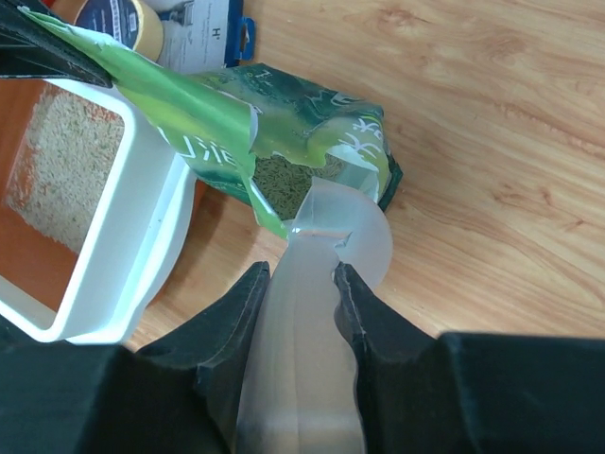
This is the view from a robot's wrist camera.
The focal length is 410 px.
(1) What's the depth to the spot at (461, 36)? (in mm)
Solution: 427
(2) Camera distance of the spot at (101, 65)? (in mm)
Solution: 211
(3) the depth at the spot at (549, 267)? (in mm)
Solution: 404
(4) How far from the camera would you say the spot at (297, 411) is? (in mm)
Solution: 76
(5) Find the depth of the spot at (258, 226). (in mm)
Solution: 492
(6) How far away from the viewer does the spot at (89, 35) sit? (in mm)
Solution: 199
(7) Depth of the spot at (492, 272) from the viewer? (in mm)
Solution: 418
